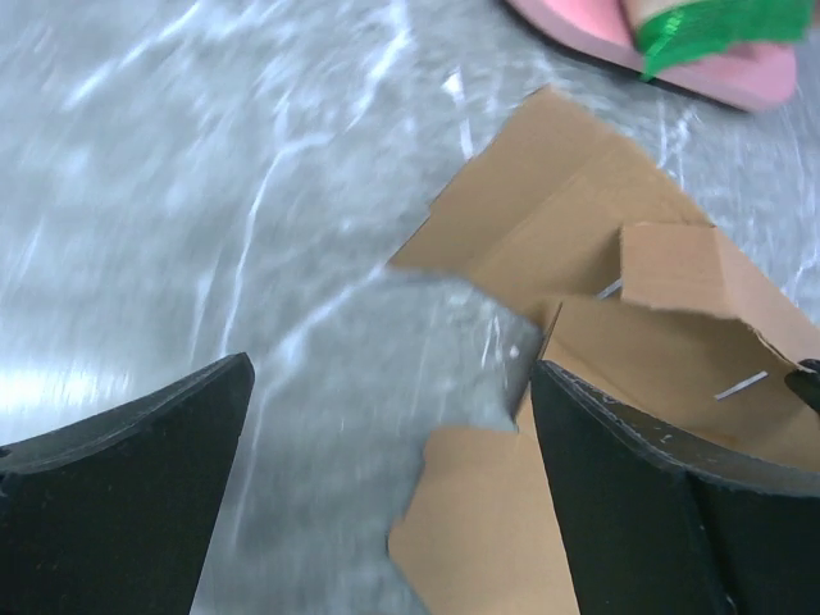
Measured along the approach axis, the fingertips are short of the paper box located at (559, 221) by 9.7 cm.
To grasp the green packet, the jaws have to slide right.
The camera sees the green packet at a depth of 33.0 cm.
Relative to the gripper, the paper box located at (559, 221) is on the right.
